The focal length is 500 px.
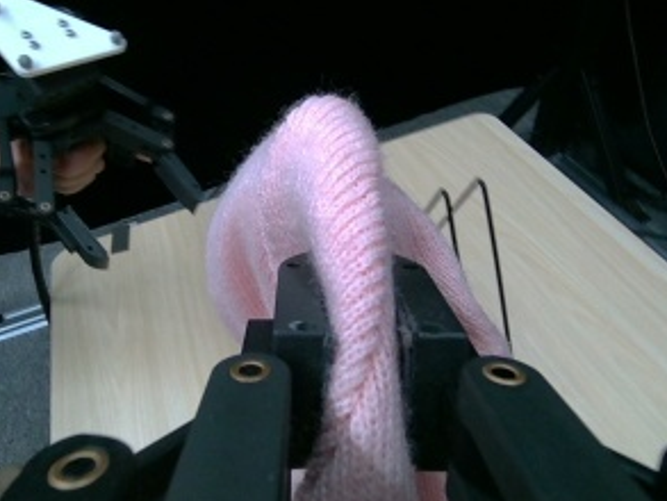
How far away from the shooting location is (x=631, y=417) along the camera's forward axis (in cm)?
40.5

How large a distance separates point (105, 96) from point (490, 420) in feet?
1.093

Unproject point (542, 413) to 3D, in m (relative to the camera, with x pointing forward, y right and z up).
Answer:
(0.064, 0.026, -0.021)

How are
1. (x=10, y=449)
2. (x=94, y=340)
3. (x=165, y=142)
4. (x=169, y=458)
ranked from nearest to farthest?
1. (x=169, y=458)
2. (x=165, y=142)
3. (x=94, y=340)
4. (x=10, y=449)

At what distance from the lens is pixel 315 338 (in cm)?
7.8

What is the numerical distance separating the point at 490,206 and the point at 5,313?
54.38 inches

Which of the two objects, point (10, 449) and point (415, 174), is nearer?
point (415, 174)

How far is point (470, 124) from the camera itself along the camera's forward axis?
674 mm

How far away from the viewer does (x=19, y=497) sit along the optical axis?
49 mm

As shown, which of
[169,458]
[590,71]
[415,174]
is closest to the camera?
[169,458]

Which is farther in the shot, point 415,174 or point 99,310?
point 415,174

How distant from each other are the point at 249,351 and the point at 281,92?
4.018ft

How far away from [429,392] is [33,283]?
1617 millimetres

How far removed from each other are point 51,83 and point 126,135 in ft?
0.201

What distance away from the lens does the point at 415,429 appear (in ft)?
0.268

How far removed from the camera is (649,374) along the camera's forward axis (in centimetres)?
42.7

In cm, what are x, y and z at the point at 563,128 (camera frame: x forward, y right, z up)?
(152.1, 68.0, 36.2)

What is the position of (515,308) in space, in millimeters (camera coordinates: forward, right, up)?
(478, 171, -55)

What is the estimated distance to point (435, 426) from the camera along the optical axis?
8.2 centimetres

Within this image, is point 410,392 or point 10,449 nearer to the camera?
point 410,392

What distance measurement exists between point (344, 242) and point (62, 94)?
0.271 m

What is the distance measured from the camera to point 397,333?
83 mm

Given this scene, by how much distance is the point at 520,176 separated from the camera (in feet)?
1.965
